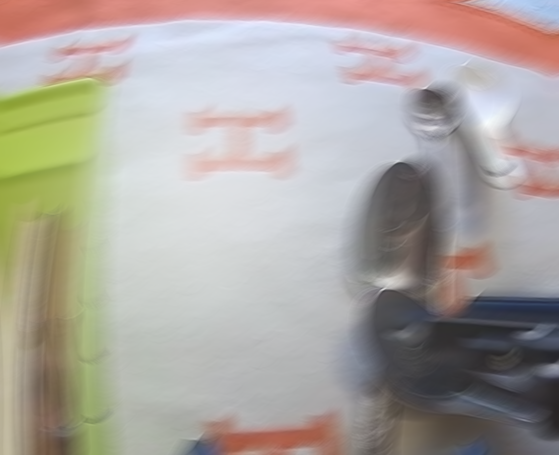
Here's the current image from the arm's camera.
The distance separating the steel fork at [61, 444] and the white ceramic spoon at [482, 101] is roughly 28 cm.
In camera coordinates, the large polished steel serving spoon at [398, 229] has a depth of 18 cm.
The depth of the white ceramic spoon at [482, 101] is 24 cm.
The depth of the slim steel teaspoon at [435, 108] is 23 cm.
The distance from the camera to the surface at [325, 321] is 17 cm.
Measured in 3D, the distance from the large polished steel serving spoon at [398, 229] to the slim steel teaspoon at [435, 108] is 10 cm.
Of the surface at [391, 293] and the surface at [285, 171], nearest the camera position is the surface at [391, 293].
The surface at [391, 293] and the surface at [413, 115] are 12 cm apart.
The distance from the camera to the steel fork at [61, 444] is 13 cm.
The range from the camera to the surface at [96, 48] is 24 cm.
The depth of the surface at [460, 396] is 15 cm.
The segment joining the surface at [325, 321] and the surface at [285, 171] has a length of 7 cm.
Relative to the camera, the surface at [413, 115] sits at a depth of 24 cm.
